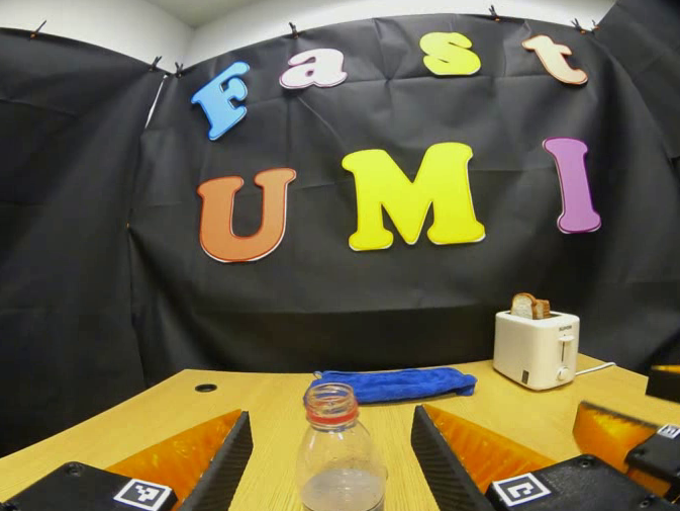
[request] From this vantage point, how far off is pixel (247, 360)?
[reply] 769 millimetres
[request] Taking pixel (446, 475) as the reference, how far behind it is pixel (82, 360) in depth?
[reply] 514 millimetres
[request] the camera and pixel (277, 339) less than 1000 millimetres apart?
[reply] yes
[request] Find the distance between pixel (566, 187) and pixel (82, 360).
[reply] 1373 millimetres
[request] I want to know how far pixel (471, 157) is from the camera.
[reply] 748 millimetres
